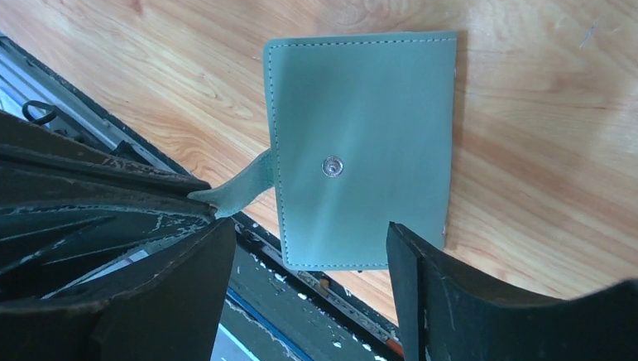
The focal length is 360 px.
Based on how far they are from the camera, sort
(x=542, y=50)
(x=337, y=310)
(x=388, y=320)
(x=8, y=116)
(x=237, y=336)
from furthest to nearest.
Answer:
(x=237, y=336) > (x=337, y=310) > (x=388, y=320) > (x=542, y=50) > (x=8, y=116)

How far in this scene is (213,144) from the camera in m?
0.267

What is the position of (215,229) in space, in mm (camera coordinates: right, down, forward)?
(-37, 18, 128)

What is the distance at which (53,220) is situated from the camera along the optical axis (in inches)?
4.36

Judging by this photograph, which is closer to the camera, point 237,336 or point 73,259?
point 73,259

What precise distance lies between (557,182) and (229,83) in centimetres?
19.1

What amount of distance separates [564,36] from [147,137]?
1.041 feet

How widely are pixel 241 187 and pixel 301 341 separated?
192mm

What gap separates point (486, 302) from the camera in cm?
6.0

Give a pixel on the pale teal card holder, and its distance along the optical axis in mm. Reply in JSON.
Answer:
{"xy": [360, 146], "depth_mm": 150}

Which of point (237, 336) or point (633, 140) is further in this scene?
point (237, 336)

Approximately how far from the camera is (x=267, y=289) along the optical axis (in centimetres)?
29.3

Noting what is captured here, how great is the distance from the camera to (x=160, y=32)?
260mm

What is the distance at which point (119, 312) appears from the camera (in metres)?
0.067

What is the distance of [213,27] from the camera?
0.738ft

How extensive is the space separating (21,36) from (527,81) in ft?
1.798

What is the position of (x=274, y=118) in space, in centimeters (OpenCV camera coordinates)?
(-1.8, -2.5, 14.7)

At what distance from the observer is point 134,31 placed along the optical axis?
0.920 ft
